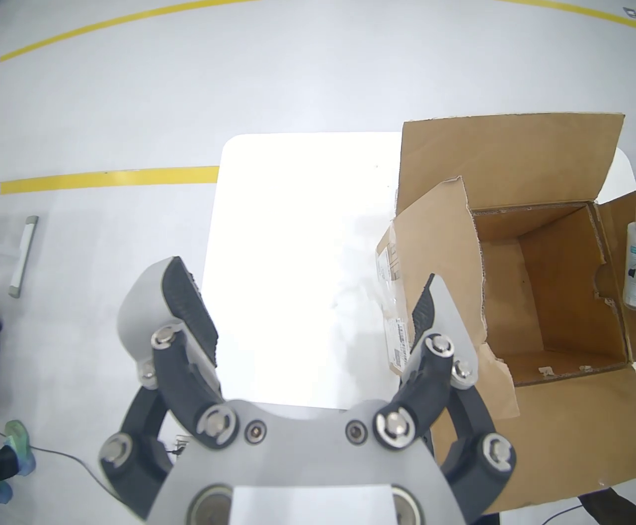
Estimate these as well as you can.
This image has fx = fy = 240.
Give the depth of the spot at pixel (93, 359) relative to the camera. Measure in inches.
43.1 in

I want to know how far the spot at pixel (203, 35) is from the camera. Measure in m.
1.468 m

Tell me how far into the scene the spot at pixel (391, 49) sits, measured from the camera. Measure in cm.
133.1 cm

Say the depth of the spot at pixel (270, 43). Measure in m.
1.402 m

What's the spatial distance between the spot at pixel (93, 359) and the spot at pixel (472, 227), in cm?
156.8 cm

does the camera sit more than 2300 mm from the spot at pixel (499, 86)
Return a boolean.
False

